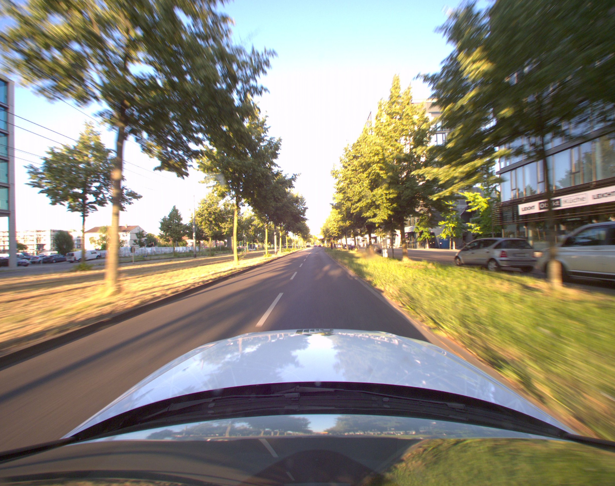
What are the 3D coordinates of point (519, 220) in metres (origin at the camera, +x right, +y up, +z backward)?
(19.68, 1.95, -21.81)

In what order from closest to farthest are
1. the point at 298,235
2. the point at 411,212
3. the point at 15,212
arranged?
the point at 411,212, the point at 15,212, the point at 298,235

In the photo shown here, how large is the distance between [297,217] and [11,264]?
38.6 m

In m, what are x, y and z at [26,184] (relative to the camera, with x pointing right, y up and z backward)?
(-17.50, 3.44, -14.11)

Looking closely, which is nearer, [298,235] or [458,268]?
[458,268]

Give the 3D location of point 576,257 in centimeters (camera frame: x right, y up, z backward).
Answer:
(815, -48, -709)

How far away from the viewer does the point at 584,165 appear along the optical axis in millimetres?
16951

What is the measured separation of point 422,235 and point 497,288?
1470 inches

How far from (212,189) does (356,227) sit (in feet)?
57.6

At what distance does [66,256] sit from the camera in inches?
1651

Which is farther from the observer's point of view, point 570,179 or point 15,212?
point 15,212

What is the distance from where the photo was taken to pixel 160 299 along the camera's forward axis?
6.07 metres

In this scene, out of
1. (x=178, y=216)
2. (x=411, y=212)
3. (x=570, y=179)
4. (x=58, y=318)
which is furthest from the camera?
(x=178, y=216)

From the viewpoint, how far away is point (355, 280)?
9.48 meters

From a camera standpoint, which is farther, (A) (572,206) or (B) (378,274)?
(A) (572,206)

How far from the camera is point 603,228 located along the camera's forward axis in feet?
21.4

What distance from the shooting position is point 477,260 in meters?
11.6

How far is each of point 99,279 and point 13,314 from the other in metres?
6.63

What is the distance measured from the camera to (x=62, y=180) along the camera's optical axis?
48.3 ft

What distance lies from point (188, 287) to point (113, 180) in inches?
145

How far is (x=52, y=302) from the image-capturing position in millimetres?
6393

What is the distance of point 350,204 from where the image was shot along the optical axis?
1607 cm

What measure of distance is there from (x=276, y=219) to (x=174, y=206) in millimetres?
29499
